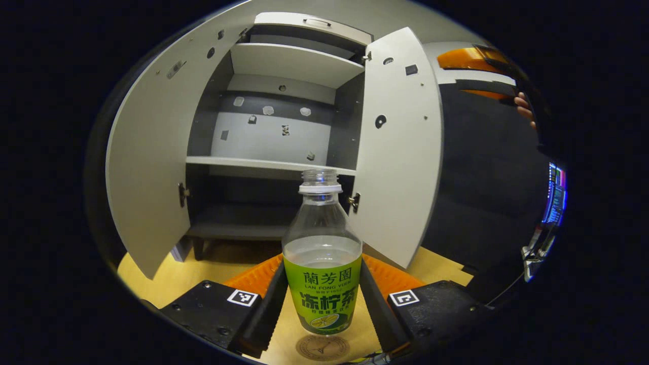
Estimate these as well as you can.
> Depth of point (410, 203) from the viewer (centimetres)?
Approx. 26.3 cm
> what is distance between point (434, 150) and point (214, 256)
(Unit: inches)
Approx. 24.5 in
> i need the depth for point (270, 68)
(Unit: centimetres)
Approx. 46.0 cm
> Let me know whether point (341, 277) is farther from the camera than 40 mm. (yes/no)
Yes
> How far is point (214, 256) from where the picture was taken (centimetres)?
Approx. 36.8 cm
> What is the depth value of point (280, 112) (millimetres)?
Approx. 578 mm
